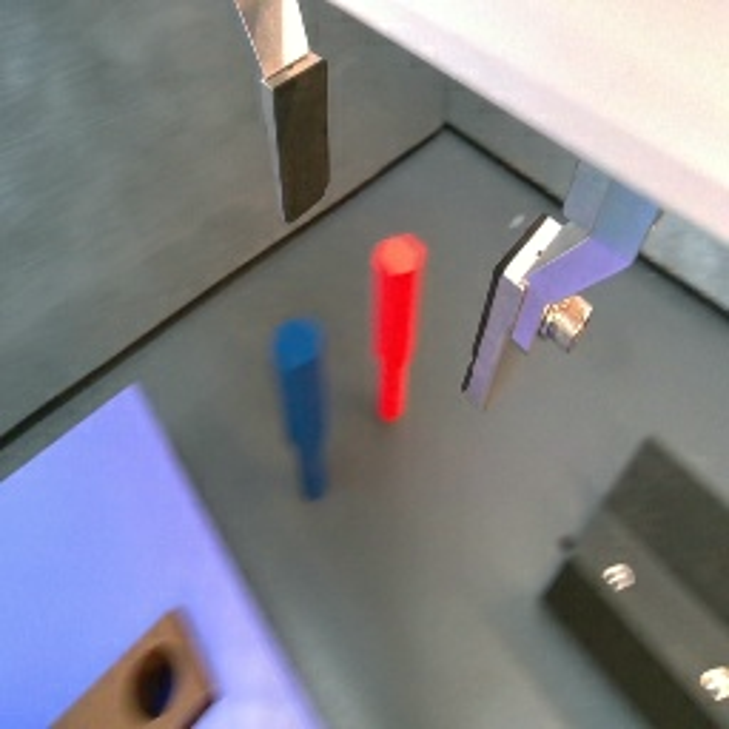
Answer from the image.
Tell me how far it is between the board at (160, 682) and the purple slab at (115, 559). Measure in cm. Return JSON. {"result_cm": 4.5}
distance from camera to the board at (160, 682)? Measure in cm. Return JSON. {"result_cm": 18.4}
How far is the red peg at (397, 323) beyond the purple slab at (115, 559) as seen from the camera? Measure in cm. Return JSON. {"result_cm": 3.7}
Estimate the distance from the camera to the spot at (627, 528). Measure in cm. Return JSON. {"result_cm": 24.8}
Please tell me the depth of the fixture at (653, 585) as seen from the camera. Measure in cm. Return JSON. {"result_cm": 23.5}
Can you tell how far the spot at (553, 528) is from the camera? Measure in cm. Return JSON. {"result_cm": 25.7}
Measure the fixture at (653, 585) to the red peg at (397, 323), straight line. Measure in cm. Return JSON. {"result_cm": 17.2}
